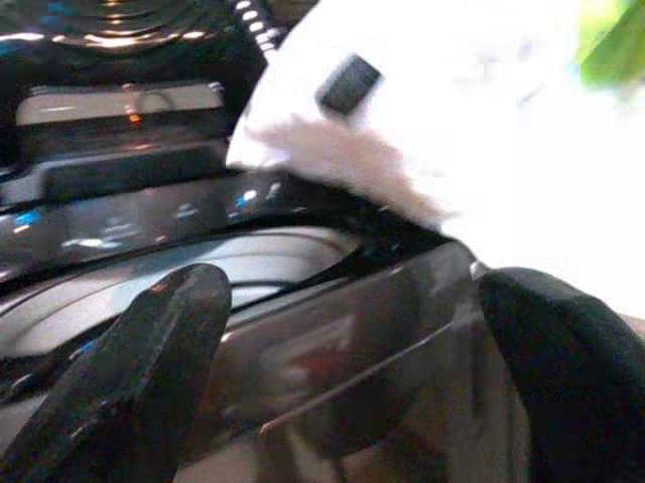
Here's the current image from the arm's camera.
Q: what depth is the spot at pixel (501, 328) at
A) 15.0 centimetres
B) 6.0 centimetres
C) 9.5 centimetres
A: C) 9.5 centimetres
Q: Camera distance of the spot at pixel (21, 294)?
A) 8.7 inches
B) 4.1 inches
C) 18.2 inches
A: C) 18.2 inches
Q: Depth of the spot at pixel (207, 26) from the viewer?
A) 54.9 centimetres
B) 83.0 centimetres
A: A) 54.9 centimetres
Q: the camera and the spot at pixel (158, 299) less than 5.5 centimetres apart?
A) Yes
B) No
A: B) No
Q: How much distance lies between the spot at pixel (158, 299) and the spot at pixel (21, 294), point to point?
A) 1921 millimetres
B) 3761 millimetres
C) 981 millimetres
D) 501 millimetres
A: D) 501 millimetres
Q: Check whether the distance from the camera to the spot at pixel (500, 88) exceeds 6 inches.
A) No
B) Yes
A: B) Yes
